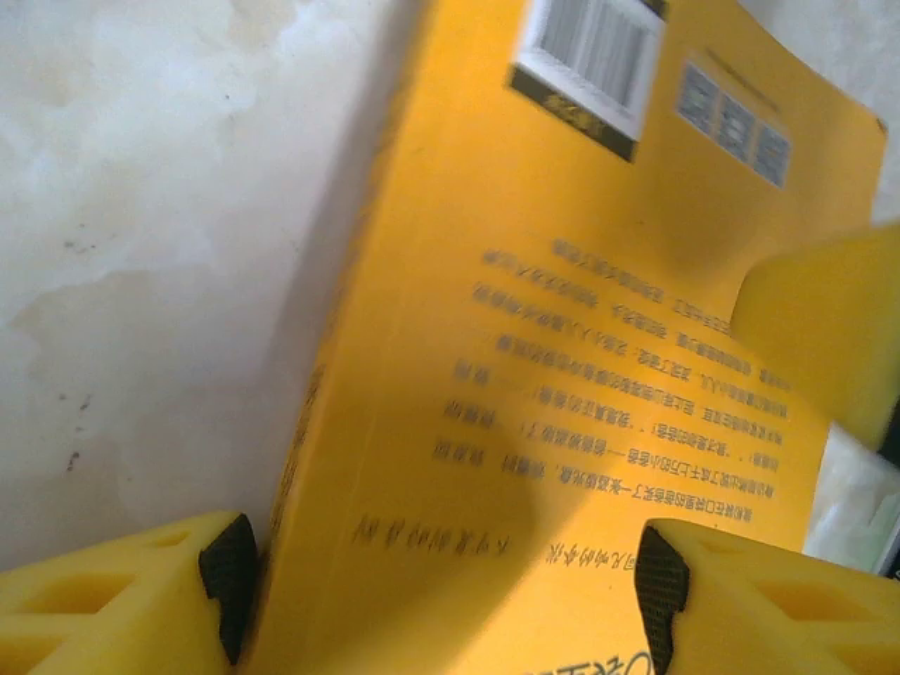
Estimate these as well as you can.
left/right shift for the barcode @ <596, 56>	Right 3 cm
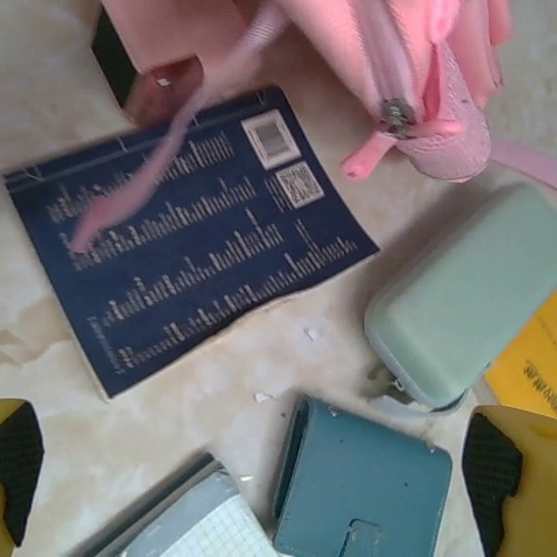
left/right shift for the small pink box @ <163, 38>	Left 5 cm
